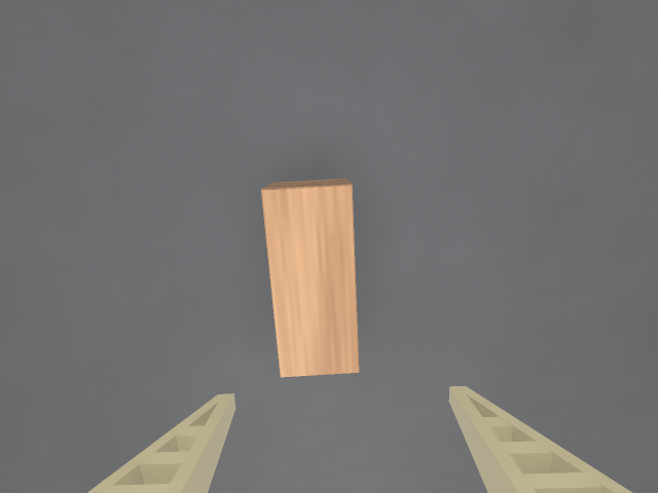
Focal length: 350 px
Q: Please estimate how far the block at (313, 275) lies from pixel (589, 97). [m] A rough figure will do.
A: 0.19
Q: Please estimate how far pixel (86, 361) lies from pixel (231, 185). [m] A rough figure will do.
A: 0.16
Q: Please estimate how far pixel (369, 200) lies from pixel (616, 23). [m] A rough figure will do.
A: 0.16
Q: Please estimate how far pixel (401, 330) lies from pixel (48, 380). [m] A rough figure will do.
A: 0.24
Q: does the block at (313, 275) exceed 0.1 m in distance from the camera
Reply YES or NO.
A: YES
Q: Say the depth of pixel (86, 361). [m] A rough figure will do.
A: 0.23
